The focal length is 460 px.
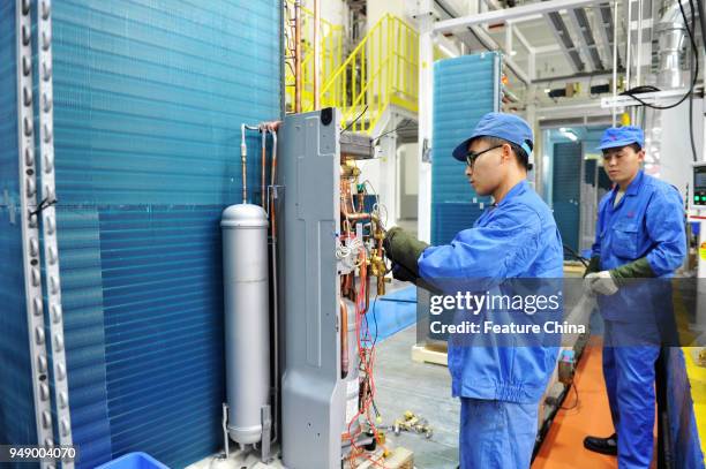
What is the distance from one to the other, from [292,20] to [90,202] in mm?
1646

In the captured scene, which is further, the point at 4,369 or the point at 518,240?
the point at 4,369

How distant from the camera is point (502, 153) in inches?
69.1

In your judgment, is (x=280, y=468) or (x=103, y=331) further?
(x=280, y=468)

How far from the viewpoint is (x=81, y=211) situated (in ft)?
5.64

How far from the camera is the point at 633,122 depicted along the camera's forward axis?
4.62 metres

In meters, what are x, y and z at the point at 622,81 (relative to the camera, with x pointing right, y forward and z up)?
(3.94, 6.67, 2.25)

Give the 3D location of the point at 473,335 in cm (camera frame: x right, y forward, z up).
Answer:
(46, 172, -38)

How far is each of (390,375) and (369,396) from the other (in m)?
1.53

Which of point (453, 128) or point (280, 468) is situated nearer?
point (280, 468)

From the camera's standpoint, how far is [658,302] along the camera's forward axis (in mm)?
2498

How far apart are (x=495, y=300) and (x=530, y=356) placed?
24 centimetres

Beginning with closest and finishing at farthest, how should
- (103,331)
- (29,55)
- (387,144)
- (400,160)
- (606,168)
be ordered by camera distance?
(29,55), (103,331), (606,168), (387,144), (400,160)

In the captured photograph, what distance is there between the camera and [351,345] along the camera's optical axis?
223cm

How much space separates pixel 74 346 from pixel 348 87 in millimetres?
7186

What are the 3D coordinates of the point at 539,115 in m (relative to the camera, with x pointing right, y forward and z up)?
(3.42, 8.37, 2.18)

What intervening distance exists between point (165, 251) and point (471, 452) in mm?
1517

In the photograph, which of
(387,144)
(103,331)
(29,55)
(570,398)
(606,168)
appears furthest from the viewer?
(387,144)

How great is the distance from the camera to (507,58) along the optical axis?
20.6ft

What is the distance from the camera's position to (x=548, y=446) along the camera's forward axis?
2.94m

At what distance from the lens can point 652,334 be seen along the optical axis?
2434 mm

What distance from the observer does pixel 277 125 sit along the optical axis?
2.22 meters

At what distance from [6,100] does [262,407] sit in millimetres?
1650
